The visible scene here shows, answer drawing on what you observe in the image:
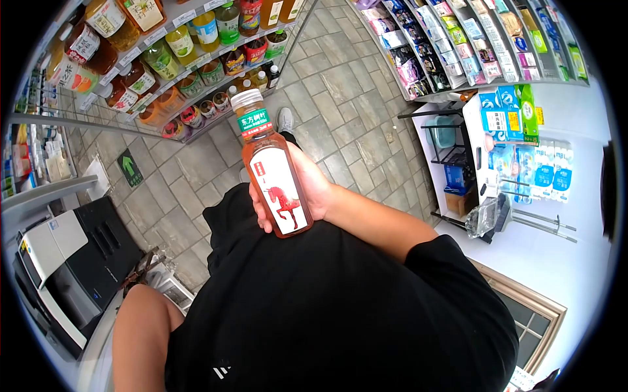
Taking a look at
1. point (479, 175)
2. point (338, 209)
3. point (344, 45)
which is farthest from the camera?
point (344, 45)

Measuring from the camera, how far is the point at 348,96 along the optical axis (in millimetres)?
1437

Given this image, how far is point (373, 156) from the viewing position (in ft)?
5.255

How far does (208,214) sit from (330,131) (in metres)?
1.159

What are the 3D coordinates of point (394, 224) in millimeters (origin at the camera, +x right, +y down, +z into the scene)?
(139, 54, 310)

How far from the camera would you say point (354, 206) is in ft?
1.043

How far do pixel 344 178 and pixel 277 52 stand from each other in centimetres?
103.7

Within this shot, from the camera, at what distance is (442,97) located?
1.265m

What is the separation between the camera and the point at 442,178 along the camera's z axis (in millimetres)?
1730

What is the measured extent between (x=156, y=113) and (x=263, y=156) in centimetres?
71.0

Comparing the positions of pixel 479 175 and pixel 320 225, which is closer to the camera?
pixel 320 225

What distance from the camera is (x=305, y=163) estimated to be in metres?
0.285

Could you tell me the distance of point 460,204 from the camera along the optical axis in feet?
4.992

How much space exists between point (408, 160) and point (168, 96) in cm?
189.4

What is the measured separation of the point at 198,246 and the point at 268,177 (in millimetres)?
1331

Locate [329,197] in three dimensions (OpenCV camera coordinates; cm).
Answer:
(2.7, 0.8, 30.5)

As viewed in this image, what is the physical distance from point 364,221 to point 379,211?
0.031 metres

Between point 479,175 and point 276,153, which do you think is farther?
point 479,175

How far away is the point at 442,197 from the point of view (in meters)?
1.739

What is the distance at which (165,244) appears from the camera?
1.165 meters

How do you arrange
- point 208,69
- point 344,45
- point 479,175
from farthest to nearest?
point 344,45 > point 479,175 > point 208,69

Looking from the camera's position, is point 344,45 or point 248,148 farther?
point 344,45

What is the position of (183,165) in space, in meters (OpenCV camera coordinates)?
(-0.860, -0.174, 1.144)
